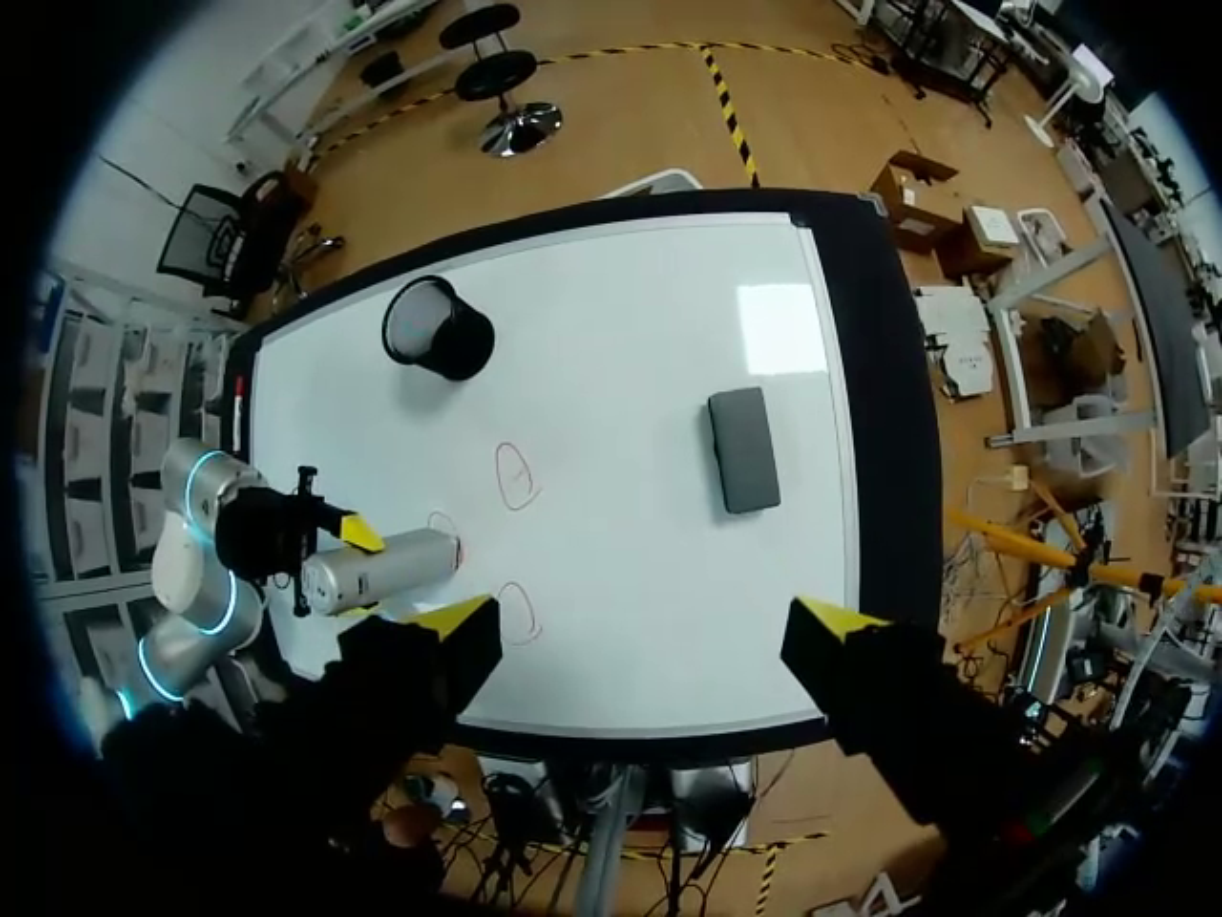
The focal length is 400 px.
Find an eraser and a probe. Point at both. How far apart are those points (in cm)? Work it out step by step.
Eraser: pixel (745, 449), depth ≈ 34.9 cm
Probe: pixel (380, 570), depth ≈ 27.3 cm
Gap in the image plane ≈ 32.2 cm
Depth gap = 34.9 - 27.3 = 7.6 cm
Total distance = sqrt(gap in the image plane^2 + depth gap^2) = sqrt(32.2^2 + 7.6^2) = 33.1 cm
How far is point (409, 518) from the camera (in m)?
0.417
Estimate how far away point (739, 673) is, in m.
0.378
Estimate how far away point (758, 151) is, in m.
1.165
